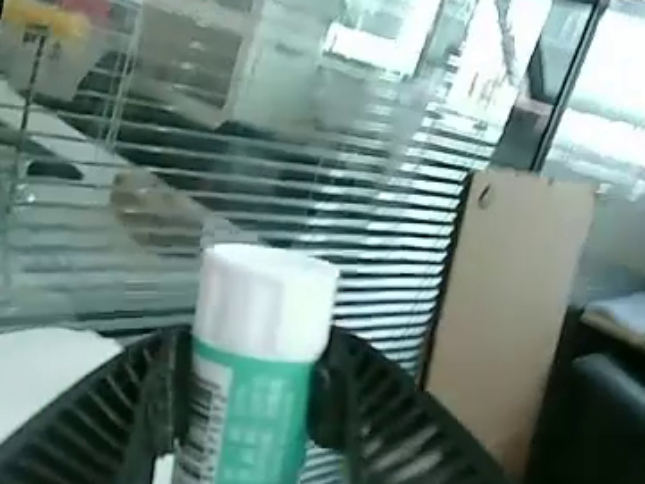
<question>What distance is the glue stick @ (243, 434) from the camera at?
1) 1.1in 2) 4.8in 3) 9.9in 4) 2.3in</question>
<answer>2</answer>
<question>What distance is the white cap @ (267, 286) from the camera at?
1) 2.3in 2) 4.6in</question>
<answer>2</answer>
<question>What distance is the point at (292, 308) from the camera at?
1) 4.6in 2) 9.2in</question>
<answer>1</answer>
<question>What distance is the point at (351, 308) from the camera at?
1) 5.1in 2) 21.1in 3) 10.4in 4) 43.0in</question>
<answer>4</answer>
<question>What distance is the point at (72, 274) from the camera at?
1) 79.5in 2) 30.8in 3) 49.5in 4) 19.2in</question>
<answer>2</answer>
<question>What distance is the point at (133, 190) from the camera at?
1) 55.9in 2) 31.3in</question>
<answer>2</answer>
